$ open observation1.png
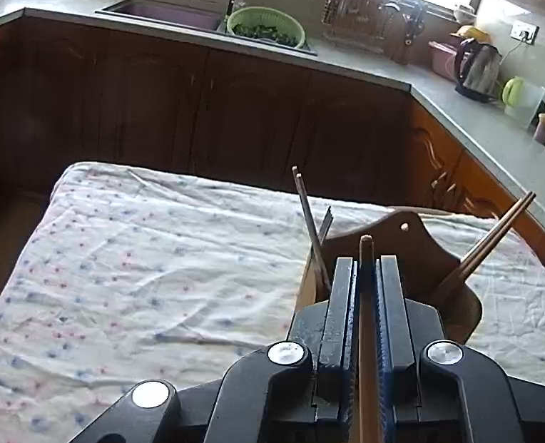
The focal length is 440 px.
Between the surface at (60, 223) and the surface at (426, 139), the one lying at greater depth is the surface at (426, 139).
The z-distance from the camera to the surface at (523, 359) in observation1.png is 47.3 cm.
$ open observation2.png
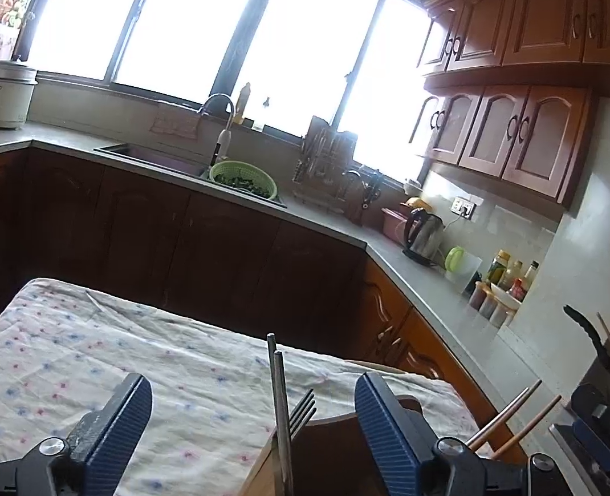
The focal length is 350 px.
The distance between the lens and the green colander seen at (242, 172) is 159.1 cm.
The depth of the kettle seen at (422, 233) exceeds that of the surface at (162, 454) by 125.4 cm.
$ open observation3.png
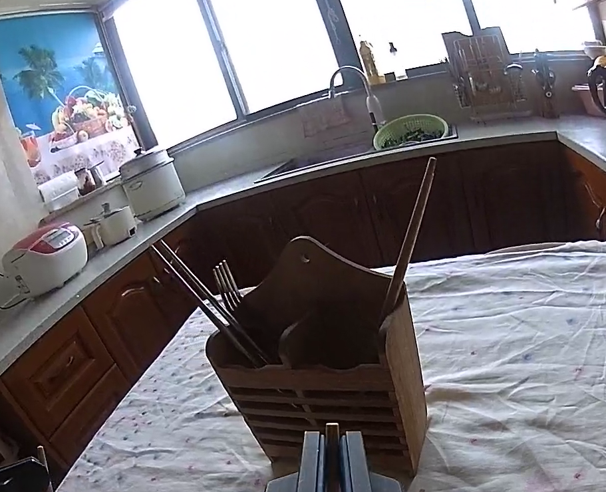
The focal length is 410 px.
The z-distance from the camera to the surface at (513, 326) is 40.9 cm.
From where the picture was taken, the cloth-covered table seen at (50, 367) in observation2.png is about 28.9 cm away.
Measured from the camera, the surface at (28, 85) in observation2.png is 105.0 cm away.
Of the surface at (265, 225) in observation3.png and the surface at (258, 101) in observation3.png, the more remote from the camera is the surface at (258, 101) in observation3.png.
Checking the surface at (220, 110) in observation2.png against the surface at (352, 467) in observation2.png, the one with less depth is the surface at (352, 467) in observation2.png.
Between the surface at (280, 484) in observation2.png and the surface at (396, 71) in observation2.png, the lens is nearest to the surface at (280, 484) in observation2.png.
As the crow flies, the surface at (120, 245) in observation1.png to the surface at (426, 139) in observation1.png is 107.3 cm.
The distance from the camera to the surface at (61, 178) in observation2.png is 109.9 cm.
